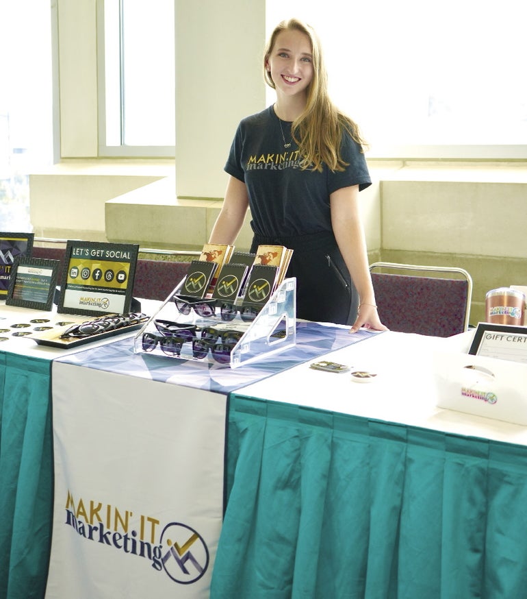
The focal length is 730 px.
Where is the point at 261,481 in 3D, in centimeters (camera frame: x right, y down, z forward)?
(0, 33, 133)

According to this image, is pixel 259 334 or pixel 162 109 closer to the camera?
pixel 259 334

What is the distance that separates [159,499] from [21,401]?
0.42m

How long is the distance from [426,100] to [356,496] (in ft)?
9.53

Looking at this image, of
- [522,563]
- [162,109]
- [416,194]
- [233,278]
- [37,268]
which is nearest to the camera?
[522,563]

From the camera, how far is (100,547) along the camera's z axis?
4.94ft

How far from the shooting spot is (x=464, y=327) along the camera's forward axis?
236cm

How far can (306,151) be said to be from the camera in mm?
2115

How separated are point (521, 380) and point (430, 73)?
284 centimetres

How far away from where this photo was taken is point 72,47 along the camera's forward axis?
454 centimetres

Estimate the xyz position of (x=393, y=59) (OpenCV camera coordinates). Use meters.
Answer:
(0.66, -1.23, 3.75)

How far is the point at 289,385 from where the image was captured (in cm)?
143

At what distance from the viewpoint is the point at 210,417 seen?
54.3 inches

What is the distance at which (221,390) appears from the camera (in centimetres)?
138

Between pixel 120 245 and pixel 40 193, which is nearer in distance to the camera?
pixel 120 245

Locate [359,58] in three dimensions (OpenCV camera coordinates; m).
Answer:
(0.49, -1.22, 3.74)

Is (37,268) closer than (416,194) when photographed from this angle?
Yes

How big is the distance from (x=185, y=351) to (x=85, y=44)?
3.44 m

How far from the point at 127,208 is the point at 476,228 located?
1.71m

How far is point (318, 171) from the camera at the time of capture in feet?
6.97

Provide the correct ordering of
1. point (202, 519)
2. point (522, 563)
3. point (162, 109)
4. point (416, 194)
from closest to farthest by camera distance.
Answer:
point (522, 563) → point (202, 519) → point (416, 194) → point (162, 109)

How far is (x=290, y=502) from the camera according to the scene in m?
1.31

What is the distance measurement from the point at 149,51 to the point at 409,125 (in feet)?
5.57
